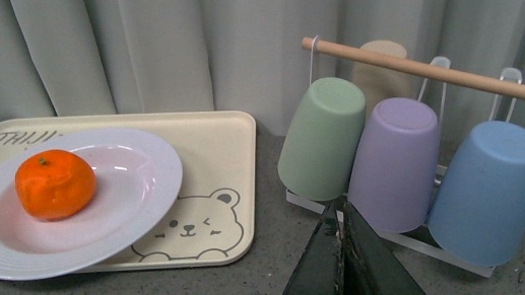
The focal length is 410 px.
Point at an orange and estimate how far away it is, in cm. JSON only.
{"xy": [55, 179], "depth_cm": 41.1}
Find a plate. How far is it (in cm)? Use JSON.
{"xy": [138, 167], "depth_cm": 49.6}
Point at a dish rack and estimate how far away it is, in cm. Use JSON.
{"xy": [511, 86], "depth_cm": 34.8}
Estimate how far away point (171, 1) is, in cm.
48.9
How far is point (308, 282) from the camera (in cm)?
7.2
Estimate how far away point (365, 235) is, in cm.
8.5
